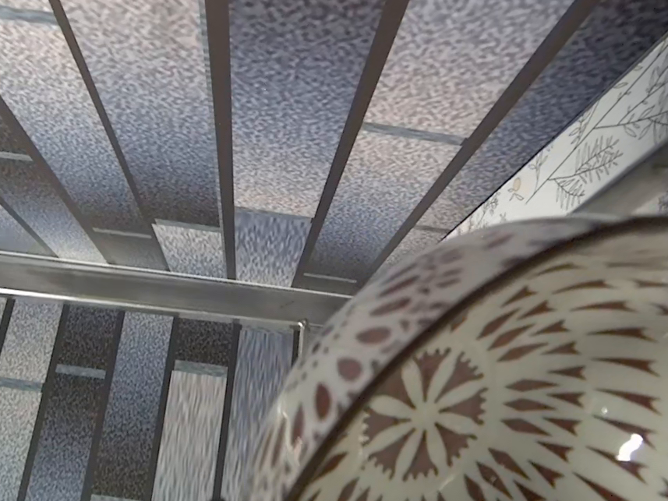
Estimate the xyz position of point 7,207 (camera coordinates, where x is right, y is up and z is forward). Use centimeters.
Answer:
(-38.0, 4.6, 54.9)

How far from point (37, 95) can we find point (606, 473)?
0.386 metres

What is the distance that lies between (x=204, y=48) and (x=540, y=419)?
25.5cm

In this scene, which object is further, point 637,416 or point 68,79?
point 68,79

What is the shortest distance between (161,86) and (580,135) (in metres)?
0.251

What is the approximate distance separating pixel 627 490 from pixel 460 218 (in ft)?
1.217

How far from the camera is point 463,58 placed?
0.305 meters

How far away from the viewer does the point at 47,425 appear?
0.678 m

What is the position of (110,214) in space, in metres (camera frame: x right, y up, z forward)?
(-0.254, 0.038, 0.554)

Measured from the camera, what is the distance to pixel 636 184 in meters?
0.248

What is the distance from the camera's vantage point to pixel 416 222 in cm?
51.7

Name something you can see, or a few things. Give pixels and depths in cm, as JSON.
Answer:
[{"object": "white patterned bowl", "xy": [542, 443], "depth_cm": 14.7}]

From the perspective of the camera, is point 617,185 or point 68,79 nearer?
point 617,185

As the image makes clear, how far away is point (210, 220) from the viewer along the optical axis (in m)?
0.553

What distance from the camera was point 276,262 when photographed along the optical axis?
66.8 cm

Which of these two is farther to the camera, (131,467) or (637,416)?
(131,467)

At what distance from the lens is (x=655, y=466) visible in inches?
5.51

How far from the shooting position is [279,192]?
1.560 feet
